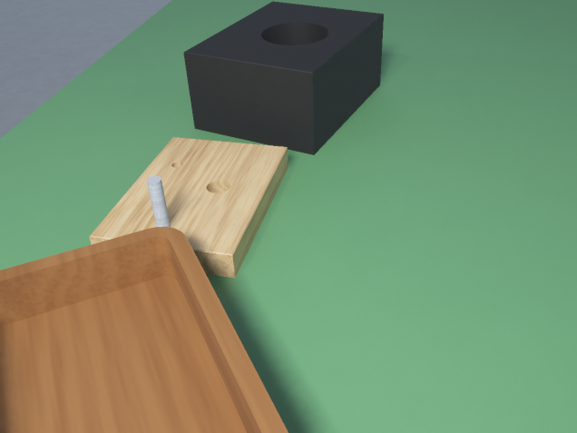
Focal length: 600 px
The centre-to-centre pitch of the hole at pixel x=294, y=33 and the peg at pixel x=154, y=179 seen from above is 174 mm.
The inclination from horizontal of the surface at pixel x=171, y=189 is 0 deg.
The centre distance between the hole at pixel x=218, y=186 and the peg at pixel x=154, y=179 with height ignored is 43 mm.
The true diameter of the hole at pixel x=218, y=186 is 13 mm.
